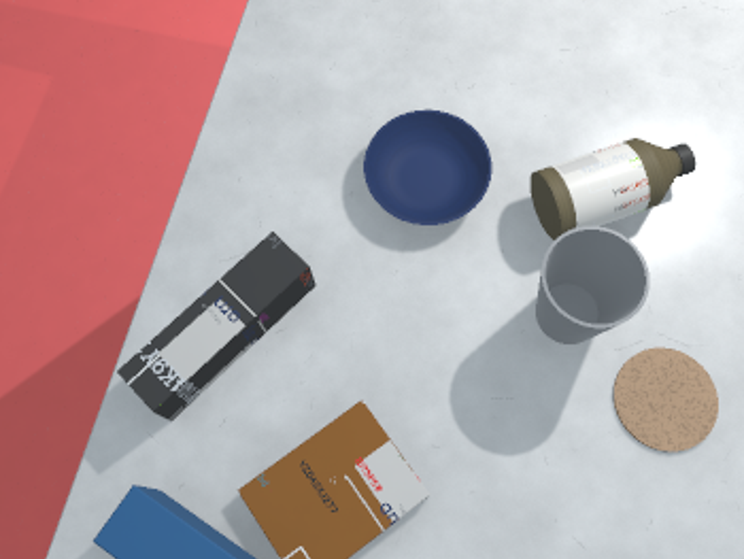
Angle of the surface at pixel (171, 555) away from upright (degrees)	90°
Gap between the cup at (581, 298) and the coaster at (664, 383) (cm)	4 centimeters
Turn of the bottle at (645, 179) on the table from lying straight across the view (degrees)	19°
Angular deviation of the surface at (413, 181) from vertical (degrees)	90°
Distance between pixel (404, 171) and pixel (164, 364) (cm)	30 centimeters
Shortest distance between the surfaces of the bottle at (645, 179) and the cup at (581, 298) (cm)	3 centimeters
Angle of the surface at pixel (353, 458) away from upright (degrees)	90°
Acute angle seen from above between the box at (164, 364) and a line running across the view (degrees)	45°
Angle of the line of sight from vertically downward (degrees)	18°
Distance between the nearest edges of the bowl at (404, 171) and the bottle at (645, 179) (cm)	4 centimeters
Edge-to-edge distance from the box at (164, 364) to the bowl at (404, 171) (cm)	9 centimeters
